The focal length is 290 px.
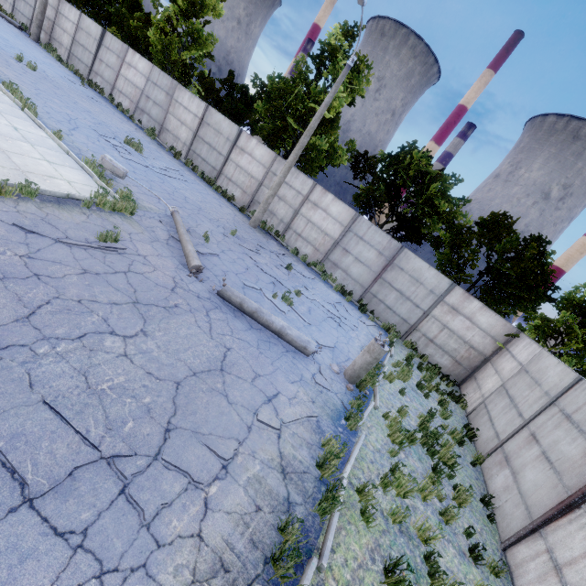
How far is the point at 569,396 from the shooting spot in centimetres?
764

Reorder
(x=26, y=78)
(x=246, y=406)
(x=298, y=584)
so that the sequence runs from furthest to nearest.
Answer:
(x=26, y=78) > (x=246, y=406) > (x=298, y=584)

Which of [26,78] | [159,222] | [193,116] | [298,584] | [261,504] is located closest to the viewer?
[298,584]

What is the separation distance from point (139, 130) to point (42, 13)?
14520mm

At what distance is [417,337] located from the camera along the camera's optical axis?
577 inches

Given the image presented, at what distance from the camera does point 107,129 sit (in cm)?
1446

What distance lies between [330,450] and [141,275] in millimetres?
5434

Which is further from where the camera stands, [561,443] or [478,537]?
[561,443]

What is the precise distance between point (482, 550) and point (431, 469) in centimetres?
158

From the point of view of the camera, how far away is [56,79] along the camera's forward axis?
17.0 metres

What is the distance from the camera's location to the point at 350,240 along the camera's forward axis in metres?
15.7

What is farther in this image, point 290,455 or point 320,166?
point 320,166

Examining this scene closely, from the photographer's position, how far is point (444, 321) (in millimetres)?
14109

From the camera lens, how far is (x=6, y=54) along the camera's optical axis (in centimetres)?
1504

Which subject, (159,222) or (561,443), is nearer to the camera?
(561,443)

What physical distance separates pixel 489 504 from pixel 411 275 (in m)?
9.57

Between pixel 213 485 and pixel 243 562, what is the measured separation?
882mm

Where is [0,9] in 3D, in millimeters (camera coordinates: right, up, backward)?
(-24571, 23802, -24609)

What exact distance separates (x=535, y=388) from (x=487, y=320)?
4857mm

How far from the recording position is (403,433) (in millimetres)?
6965

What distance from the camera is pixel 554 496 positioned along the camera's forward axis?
19.9 ft

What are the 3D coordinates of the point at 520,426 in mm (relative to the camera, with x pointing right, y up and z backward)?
(6504, -3808, -8375)

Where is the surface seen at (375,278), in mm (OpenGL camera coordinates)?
(4315, 739, -15258)
